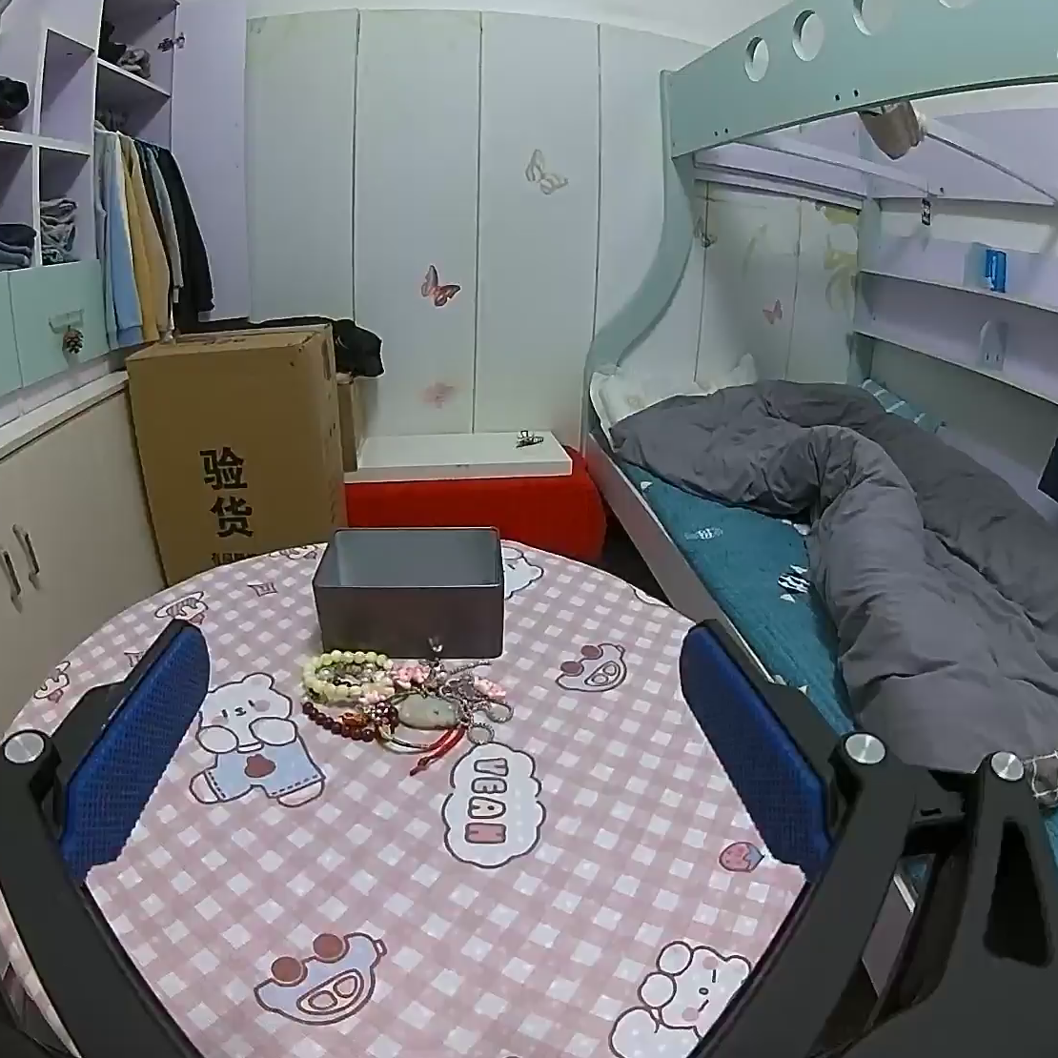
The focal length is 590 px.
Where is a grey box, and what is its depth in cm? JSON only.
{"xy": [394, 590], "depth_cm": 42.1}
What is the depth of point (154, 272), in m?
1.335
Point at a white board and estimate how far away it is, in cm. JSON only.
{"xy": [537, 276], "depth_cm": 182.5}
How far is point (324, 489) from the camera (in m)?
1.307
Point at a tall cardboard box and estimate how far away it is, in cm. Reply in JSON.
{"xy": [234, 414], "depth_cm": 121.6}
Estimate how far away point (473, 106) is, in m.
1.624
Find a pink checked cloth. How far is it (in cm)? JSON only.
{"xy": [568, 896], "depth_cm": 24.1}
